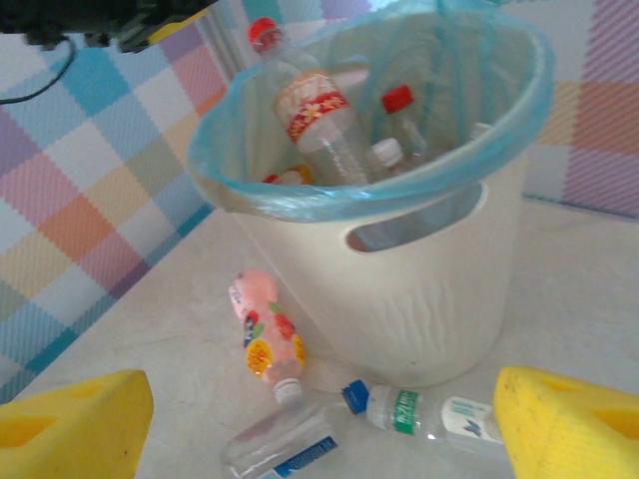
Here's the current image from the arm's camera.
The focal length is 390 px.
<question>Where does the pink bottle at (265, 324) sit laterally compared with the fingertips? Answer in a sentence.</question>
<answer>The left-right offset of the pink bottle at (265, 324) with respect to the end effector is 63 millimeters to the left.</answer>
